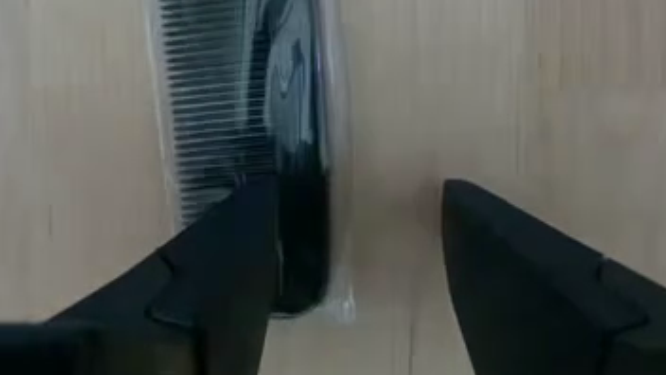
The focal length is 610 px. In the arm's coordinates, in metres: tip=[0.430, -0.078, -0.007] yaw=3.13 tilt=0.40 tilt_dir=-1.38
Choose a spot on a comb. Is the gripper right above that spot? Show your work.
Comb: at (299, 222)
Going straight down, the gripper lands at: (357, 204)
Gap right in the picture ≈ -0.010 m
Gap up in the picture ≈ -0.003 m
Picture right, in the arm's axes = (cos(yaw), sin(yaw)) = (cos(3.13), sin(3.13)) = (-1.000, 0.012)
Picture up, in the arm's axes = (-sin(yaw), cos(yaw)) = (-0.012, -1.000)
Move = gap right * picture right + gap up * picture up = -0.010 * (-1.000, 0.012) + (-0.003) * (-0.012, -1.000) = (0.010, 0.003) m
New position = tip + move = (0.430, -0.078) + (0.010, 0.003) = (0.440, -0.075) m
Length of the move = sqrt(0.010^2 + 0.003^2) = 0.010 m
Lined up (within 0.02 m)? 0.010 < 0.02, so yes
